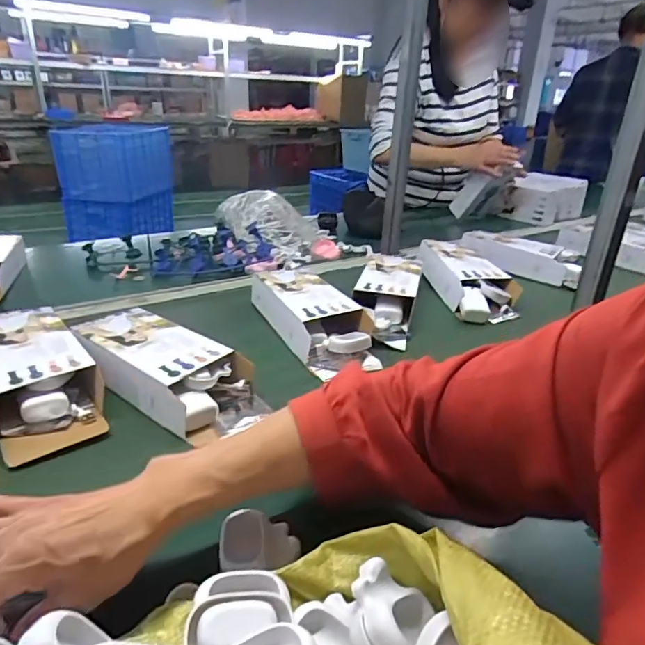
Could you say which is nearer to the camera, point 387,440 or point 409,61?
point 387,440

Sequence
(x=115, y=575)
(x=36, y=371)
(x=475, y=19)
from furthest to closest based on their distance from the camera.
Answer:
(x=475, y=19), (x=36, y=371), (x=115, y=575)

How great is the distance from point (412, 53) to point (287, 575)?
90.7 cm

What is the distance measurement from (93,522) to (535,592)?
0.38 meters

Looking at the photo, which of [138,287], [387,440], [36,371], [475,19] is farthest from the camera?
[475,19]

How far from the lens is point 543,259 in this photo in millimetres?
967

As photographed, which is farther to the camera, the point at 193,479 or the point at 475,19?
the point at 475,19

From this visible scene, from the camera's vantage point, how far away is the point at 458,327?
816 mm

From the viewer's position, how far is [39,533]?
29.1 cm

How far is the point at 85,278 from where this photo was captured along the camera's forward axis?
87.7 centimetres

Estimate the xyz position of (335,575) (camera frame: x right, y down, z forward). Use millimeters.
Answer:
(9, 176, 341)

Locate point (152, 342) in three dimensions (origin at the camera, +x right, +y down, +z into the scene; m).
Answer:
(-0.201, 0.024, 0.577)

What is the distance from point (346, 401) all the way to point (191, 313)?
470 millimetres

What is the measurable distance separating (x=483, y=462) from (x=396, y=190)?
76.0cm

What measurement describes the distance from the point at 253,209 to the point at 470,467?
0.80 metres

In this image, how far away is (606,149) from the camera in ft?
7.95

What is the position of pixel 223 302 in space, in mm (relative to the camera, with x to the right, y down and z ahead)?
(-166, -34, 820)

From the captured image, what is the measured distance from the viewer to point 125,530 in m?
0.31

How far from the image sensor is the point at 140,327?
61.0 cm

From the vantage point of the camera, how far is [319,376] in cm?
63.4

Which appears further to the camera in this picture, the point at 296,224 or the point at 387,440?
the point at 296,224

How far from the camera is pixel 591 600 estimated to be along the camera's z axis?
1.391 ft

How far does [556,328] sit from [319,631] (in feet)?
0.80
